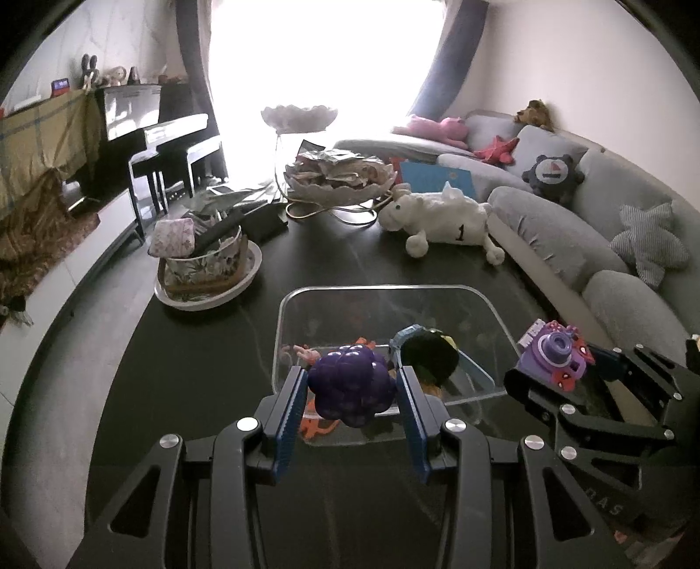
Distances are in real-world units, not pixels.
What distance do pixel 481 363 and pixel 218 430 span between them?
318mm

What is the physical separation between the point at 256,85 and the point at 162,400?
2766 mm

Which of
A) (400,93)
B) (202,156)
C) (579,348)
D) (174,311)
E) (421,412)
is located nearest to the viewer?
(421,412)

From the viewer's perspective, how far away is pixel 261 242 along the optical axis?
0.548 meters

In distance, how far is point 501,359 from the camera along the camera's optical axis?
259 mm

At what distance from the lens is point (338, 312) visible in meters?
0.315

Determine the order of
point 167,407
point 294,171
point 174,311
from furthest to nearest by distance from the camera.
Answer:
1. point 294,171
2. point 174,311
3. point 167,407

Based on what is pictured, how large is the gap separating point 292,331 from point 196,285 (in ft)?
0.707

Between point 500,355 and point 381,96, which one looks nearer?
point 500,355

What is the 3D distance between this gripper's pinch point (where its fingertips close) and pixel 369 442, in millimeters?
168

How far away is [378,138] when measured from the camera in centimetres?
173.5

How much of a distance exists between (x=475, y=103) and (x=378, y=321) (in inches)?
116.71

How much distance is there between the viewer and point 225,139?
2122 mm

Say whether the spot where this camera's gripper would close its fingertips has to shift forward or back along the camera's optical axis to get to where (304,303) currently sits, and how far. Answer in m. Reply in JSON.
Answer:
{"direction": "forward", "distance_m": 0.164}

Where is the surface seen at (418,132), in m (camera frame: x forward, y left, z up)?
(1.956, -0.593, 1.495)

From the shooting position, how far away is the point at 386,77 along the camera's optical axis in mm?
1915

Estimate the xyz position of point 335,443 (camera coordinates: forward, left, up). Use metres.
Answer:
(0.253, 0.015, -0.144)

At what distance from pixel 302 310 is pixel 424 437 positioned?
241 millimetres

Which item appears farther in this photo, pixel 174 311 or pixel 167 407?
pixel 174 311

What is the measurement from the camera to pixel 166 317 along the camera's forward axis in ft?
1.205

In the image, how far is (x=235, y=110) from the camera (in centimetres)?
194.6

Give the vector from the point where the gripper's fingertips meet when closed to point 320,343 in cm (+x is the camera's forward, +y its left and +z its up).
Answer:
(21.6, 3.9, -1.6)

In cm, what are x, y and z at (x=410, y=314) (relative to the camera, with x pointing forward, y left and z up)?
(33.0, -7.4, -1.3)

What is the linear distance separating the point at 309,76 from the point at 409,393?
2.820 metres

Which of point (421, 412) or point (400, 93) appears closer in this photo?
point (421, 412)

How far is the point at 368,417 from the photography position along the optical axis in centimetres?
11.2

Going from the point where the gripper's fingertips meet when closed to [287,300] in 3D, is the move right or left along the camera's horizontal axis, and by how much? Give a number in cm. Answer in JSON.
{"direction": "left", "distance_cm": 6.5}
